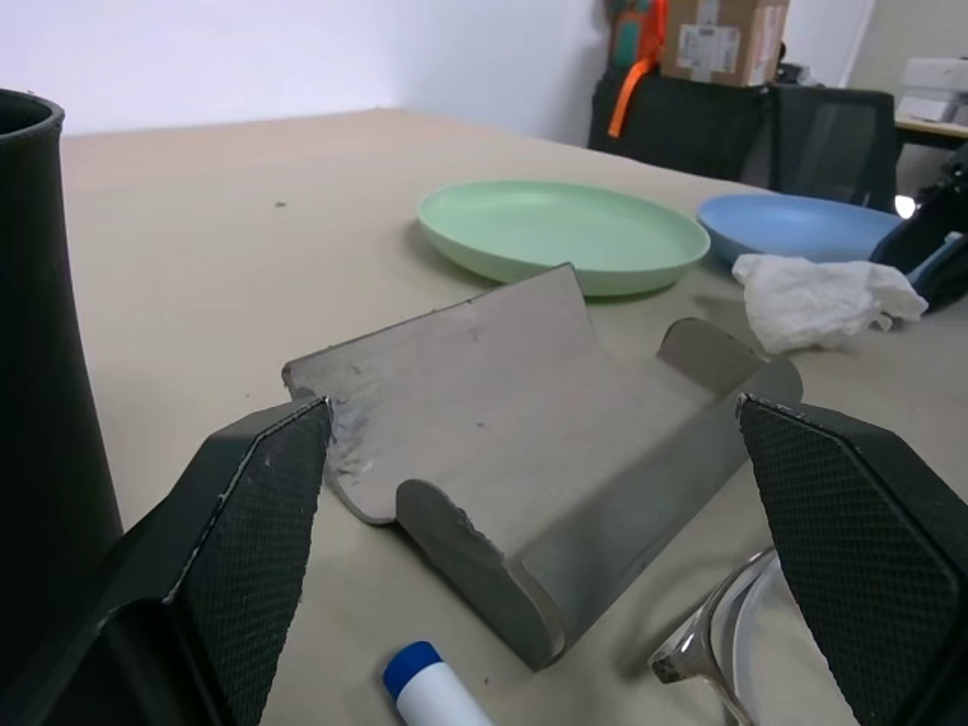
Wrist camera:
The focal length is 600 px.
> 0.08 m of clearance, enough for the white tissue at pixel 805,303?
yes
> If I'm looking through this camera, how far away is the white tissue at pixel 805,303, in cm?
Roughly 28.8 cm.
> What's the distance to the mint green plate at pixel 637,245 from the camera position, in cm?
39.5 cm, roughly.
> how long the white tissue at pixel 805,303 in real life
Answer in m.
Best guess, 0.080 m.
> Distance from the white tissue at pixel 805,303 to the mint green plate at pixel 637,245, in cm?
Close to 13.0 cm.
